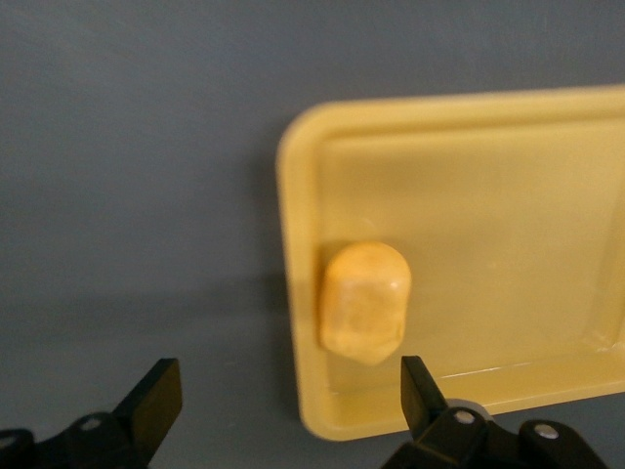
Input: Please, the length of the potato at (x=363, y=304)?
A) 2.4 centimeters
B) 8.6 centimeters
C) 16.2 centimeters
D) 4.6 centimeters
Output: B
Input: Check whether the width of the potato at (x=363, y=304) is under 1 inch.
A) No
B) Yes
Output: A
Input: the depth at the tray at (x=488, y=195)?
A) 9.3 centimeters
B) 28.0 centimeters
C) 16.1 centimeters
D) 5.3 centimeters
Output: B
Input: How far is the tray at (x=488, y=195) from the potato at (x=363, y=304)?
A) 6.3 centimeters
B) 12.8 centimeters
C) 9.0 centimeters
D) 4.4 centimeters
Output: B
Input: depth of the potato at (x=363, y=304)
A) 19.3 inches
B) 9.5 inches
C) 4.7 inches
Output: B
